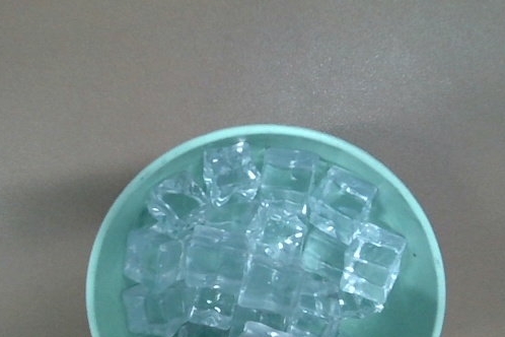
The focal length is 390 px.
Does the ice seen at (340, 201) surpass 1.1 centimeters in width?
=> Yes.
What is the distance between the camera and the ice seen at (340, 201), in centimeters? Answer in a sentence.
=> The ice seen at (340, 201) is at a depth of 16.1 centimeters.
